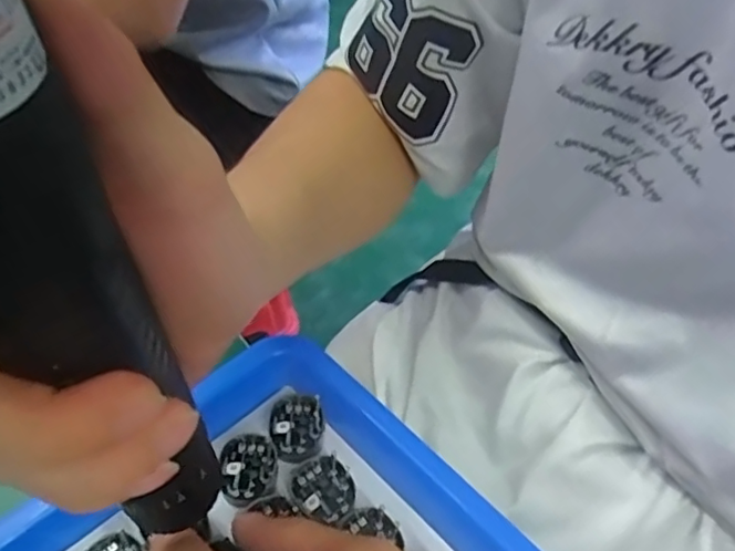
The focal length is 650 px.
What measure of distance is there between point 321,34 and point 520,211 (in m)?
0.58

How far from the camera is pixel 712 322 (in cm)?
27.1

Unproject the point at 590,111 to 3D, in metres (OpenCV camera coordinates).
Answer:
(0.092, -0.068, 0.267)

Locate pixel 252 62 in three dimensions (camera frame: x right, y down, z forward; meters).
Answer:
(-0.133, -0.247, 0.752)

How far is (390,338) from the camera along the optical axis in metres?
0.46

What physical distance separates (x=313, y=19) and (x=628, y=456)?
0.64 m

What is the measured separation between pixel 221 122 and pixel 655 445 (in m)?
0.64

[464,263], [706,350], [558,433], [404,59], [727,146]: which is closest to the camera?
[727,146]

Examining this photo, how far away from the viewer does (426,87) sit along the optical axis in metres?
0.32

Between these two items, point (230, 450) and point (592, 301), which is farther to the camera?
point (592, 301)

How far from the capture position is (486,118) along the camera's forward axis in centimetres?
33.2

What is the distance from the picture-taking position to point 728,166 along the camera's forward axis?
0.744 feet

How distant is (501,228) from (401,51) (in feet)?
0.34

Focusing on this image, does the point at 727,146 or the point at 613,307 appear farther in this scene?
the point at 613,307

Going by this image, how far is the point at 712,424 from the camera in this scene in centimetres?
27.5

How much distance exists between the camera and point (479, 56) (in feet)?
1.00

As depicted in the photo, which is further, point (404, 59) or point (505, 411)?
point (505, 411)

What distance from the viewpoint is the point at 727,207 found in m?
0.23

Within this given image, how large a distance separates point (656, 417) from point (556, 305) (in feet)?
0.23

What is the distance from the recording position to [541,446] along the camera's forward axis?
1.174ft

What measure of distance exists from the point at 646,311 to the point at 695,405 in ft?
0.15

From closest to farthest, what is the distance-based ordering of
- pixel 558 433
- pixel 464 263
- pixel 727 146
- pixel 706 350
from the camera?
pixel 727 146, pixel 706 350, pixel 558 433, pixel 464 263

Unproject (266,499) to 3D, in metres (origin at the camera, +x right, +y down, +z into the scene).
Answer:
(-0.042, 0.092, 0.266)
